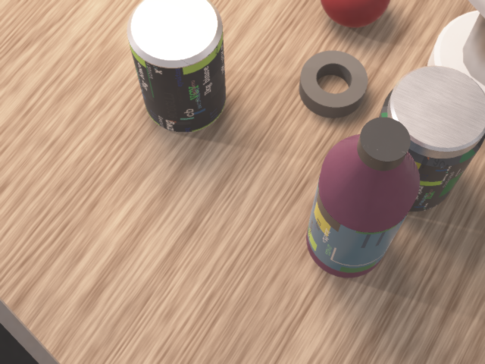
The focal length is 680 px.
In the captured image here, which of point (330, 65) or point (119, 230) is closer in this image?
point (119, 230)

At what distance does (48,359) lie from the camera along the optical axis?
0.47m

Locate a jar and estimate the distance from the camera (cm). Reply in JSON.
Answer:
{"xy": [438, 127], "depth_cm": 48.4}

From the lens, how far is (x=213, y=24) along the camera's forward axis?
52.5 cm

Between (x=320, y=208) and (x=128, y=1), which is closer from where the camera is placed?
(x=320, y=208)

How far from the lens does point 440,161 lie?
19.38 inches

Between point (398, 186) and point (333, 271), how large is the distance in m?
0.14

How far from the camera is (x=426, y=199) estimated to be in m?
0.55

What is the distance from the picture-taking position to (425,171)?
50.2cm

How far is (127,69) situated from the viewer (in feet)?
2.10

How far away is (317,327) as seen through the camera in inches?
21.16

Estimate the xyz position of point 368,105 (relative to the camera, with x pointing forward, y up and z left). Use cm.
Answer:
(62.2, 7.0, -11.5)

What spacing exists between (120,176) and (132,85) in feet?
0.30

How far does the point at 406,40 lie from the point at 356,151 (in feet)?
0.87

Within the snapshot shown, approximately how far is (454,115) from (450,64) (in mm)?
127

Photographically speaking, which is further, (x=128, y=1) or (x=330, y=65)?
(x=128, y=1)

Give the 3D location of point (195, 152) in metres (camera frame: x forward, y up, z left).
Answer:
(0.602, 0.026, 0.041)

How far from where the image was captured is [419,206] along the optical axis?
1.842 feet
